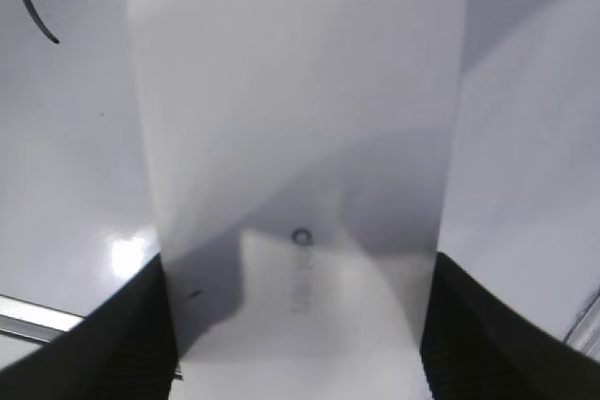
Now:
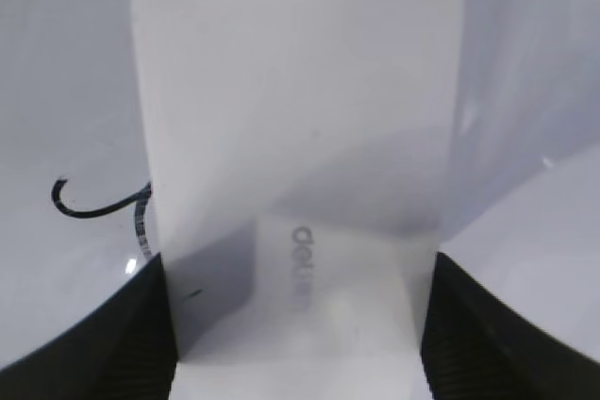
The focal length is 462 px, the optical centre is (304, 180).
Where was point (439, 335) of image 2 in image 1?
on the gripper
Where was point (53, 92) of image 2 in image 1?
out of view
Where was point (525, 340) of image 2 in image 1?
on the gripper
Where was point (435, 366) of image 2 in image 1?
on the gripper
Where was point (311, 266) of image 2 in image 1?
moved
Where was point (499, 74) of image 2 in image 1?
out of view
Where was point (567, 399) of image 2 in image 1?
on the gripper
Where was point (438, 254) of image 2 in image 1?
on the gripper
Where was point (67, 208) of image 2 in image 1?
out of view
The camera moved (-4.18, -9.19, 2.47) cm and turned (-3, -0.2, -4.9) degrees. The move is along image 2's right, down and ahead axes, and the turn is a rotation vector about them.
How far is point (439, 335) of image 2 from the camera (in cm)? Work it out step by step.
In image 1: it moves with the camera, so can't triangulate
Depth ≈ 10.2 cm
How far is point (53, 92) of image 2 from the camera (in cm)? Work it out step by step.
In image 1: out of view, so can't triangulate
Depth ≈ 12.2 cm
